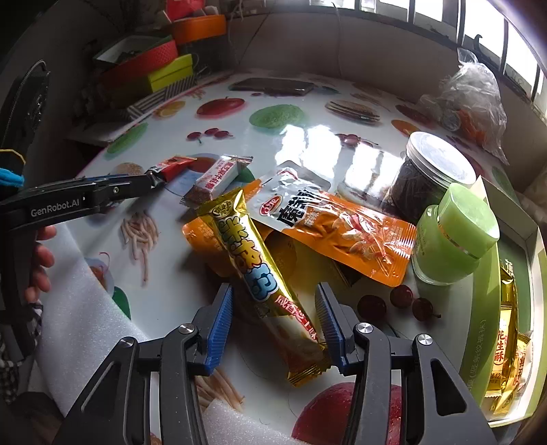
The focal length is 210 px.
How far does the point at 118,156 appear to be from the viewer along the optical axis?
25.0cm

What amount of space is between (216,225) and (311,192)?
7.8cm

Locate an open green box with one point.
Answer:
(532,236)

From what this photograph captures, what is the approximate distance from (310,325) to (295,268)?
4.6 centimetres

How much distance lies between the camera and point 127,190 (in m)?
0.135

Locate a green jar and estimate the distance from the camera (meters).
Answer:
(451,236), 0.092 meters

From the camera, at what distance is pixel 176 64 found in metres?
0.356

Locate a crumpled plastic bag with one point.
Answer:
(472, 96)

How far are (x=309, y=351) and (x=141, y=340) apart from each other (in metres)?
0.111

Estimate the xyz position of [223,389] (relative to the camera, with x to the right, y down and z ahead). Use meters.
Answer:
(-0.029, 0.093, 0.098)

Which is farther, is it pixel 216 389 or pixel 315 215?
pixel 315 215

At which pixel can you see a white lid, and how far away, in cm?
[431, 168], 11.7 cm

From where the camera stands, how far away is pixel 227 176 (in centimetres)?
17.8

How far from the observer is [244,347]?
0.114 m

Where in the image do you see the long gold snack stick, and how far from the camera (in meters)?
[253, 270], 0.111 meters

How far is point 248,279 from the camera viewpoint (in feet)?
0.365

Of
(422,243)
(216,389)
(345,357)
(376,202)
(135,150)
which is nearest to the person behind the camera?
(345,357)

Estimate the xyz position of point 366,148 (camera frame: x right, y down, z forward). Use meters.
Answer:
(0.113, -0.102, 0.221)

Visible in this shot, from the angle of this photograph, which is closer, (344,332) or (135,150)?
(344,332)

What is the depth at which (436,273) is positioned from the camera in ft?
0.362

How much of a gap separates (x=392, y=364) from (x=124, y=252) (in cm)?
20.5

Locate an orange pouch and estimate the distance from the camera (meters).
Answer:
(345, 233), 0.128 meters

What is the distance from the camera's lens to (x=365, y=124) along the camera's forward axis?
259 mm
